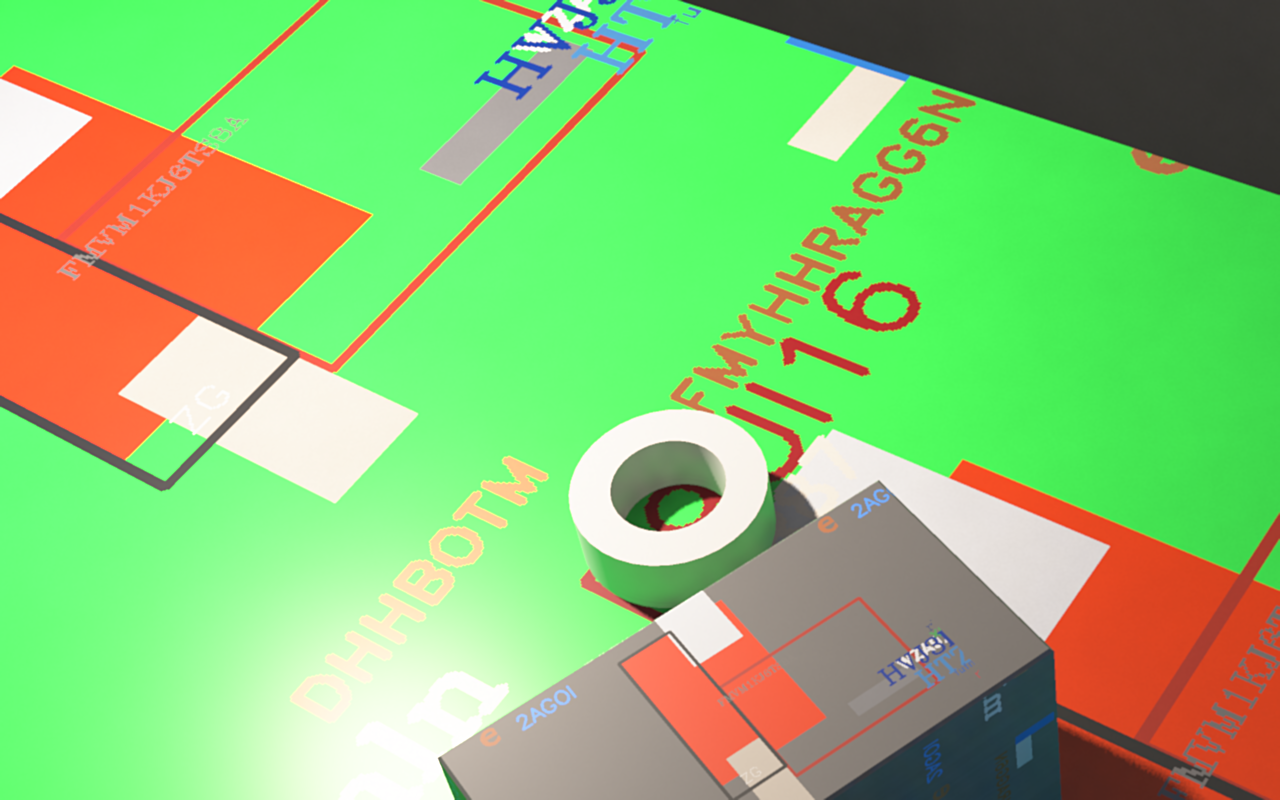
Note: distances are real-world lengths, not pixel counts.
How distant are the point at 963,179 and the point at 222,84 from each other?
10.49 inches

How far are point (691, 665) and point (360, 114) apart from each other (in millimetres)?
322

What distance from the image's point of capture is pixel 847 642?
1.674 ft

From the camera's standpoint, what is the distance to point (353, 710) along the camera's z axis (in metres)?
0.61

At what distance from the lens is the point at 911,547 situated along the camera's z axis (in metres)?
0.53

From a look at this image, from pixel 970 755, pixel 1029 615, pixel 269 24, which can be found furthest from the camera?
pixel 269 24

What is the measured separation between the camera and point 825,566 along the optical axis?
0.53 meters

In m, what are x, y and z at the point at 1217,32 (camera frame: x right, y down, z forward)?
(0.276, -0.176, 1.088)

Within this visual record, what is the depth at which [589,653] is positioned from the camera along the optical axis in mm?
607

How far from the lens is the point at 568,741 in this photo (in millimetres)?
505

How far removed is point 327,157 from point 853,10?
538 mm

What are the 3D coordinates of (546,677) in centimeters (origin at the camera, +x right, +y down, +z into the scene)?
(-2.5, 7.4, 60.4)

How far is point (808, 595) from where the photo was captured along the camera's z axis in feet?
1.71

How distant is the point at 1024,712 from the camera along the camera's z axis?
0.51 metres

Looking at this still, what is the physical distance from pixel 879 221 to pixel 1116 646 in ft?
0.57

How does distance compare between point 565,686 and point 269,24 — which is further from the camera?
point 269,24

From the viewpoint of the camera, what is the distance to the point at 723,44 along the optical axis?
0.77 metres

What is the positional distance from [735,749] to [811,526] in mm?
63

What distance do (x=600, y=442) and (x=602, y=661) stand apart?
0.12m

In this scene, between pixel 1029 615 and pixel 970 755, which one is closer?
pixel 970 755

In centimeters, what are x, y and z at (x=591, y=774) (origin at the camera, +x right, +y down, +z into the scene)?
(-1.1, 8.2, 49.8)

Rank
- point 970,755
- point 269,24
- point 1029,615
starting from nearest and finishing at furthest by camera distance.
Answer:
point 970,755 → point 1029,615 → point 269,24

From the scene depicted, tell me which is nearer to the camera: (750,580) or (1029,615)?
(750,580)
